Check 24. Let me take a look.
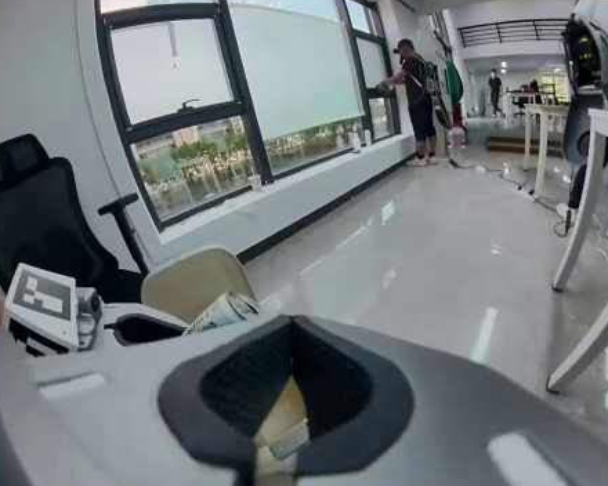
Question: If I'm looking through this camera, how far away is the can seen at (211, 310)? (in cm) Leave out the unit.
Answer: 21.0

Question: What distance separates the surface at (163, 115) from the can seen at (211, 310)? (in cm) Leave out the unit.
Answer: 146.2

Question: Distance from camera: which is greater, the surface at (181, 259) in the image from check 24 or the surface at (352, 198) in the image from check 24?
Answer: surface at (352, 198) in the image from check 24

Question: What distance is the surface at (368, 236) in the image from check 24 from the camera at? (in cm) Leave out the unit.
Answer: 140.1

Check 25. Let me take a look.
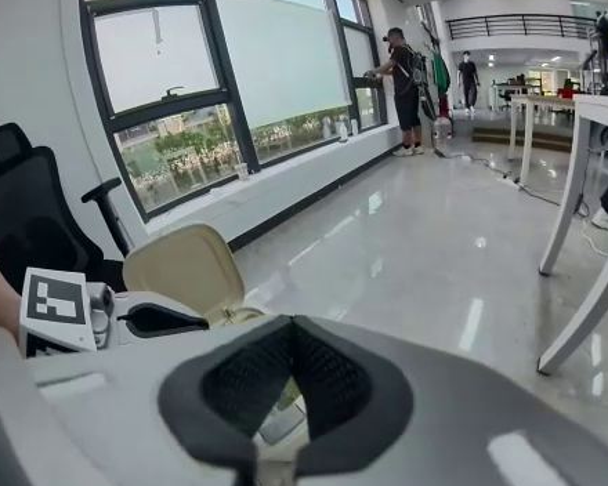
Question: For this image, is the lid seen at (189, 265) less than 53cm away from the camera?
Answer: Yes

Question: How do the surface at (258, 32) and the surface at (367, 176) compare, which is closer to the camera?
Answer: surface at (258, 32)

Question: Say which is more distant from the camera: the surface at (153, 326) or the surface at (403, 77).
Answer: surface at (403, 77)

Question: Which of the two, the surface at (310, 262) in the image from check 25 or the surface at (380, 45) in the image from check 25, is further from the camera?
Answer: surface at (380, 45) in the image from check 25

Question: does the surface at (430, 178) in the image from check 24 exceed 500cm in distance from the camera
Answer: No

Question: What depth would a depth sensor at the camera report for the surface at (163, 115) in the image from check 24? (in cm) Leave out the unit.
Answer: 103.6

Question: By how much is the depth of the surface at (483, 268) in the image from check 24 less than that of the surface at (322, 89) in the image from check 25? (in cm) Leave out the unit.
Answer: 103.5

